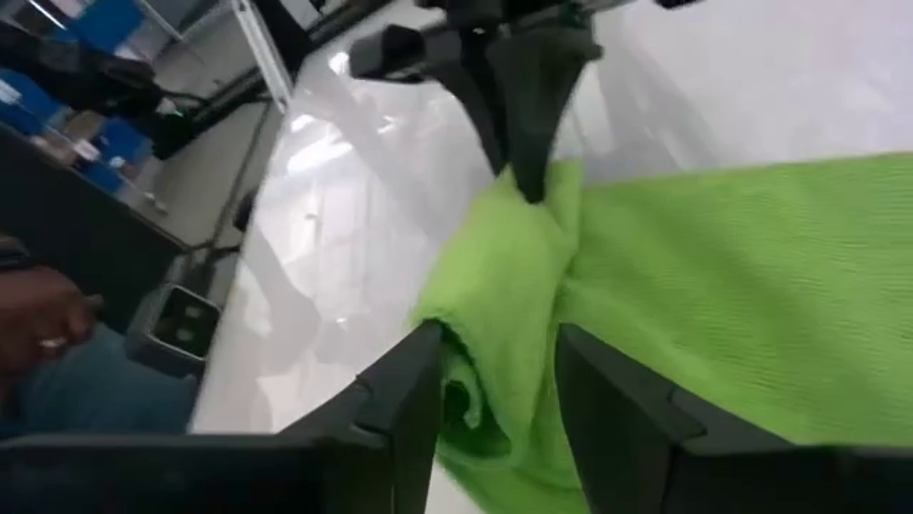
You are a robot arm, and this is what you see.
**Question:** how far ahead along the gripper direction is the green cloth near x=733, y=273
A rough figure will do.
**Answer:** In the pointing direction, the distance still to close between the jaws and the green cloth near x=733, y=273 is 6 centimetres.

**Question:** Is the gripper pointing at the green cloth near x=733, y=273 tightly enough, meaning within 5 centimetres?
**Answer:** no

